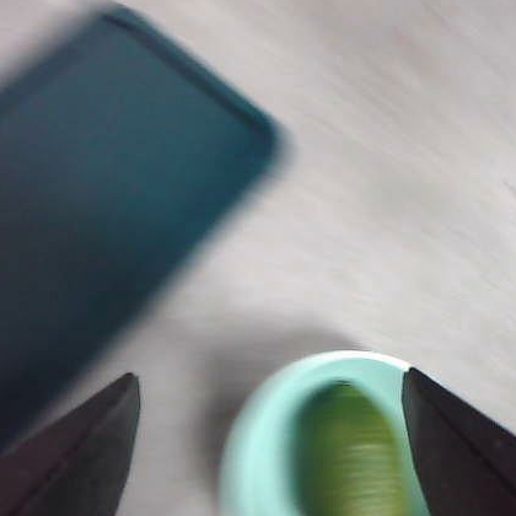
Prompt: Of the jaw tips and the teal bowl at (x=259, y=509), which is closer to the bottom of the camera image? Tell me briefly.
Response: The teal bowl at (x=259, y=509) is nearer the bottom of the camera image than the jaw tips.

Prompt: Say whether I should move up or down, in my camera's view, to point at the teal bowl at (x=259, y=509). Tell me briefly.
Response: Down, in the image.

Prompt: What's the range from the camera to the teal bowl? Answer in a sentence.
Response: It's 29.3 cm away.

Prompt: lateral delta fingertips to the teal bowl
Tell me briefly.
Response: Roughly 0.8 cm to the left for the teal bowl.

